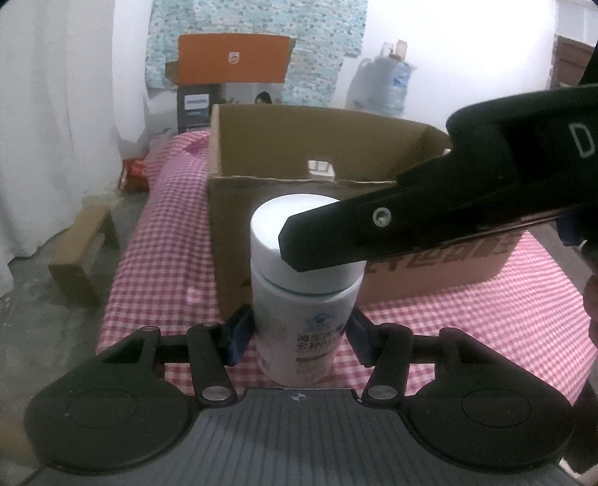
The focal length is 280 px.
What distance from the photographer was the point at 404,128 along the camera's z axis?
1.118ft

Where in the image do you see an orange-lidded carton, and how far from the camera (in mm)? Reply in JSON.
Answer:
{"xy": [234, 60], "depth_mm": 835}

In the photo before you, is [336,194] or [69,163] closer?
[336,194]

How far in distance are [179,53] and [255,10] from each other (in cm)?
78.3

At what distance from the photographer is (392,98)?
1.463 metres

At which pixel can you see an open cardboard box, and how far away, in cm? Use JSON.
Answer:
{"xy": [262, 150], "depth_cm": 31.7}

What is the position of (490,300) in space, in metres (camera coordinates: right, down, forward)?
(0.199, 0.054, 0.244)

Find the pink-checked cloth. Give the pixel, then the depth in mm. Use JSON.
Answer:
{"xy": [165, 239], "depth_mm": 240}

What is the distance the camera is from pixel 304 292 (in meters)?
0.095

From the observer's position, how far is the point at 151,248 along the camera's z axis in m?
0.230

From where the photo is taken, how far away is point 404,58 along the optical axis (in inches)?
56.76

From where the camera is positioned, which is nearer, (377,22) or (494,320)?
(494,320)

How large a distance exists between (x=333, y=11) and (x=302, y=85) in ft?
1.752

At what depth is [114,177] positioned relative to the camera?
3.549 feet

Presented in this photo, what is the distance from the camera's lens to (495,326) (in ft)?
0.711

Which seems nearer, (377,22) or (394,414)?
(394,414)

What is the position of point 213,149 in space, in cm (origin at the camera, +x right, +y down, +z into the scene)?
(-5.1, -5.8, 15.2)

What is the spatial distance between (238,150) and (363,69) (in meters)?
1.620

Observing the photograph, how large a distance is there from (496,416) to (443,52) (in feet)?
7.283

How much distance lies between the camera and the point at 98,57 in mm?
720
